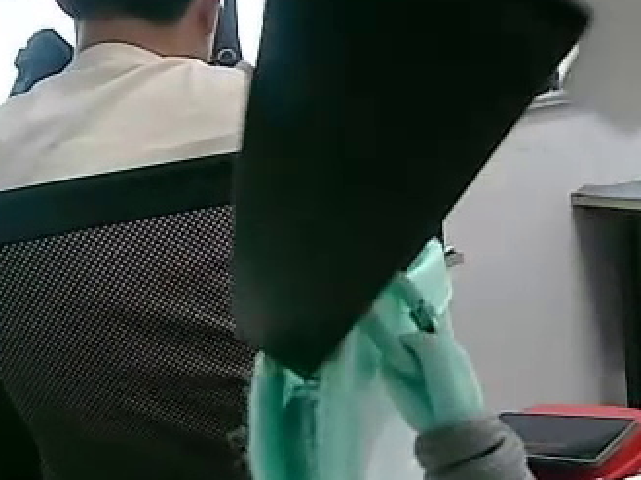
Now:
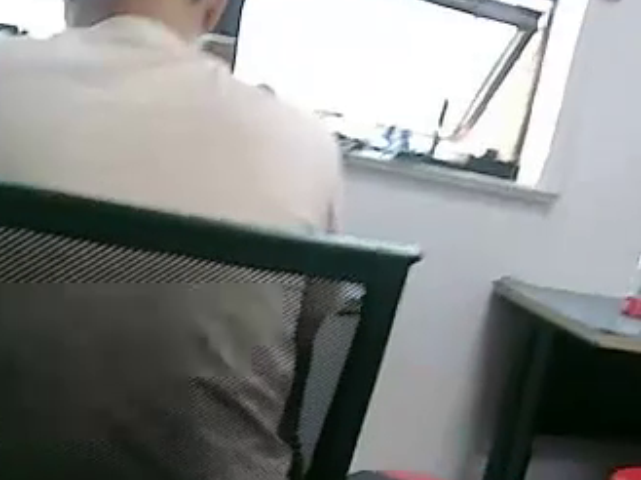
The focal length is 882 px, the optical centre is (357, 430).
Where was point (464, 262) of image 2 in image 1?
[534, 185]
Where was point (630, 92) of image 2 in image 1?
out of view
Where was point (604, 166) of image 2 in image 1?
out of view
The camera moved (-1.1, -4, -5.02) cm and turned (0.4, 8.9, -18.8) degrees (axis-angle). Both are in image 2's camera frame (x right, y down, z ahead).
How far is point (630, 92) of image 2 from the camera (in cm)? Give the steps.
Match in image 1: out of view, so can't triangulate
Depth ~ 249.2 cm
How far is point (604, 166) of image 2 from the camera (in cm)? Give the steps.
Match in image 1: out of view, so can't triangulate
Depth ~ 256.2 cm
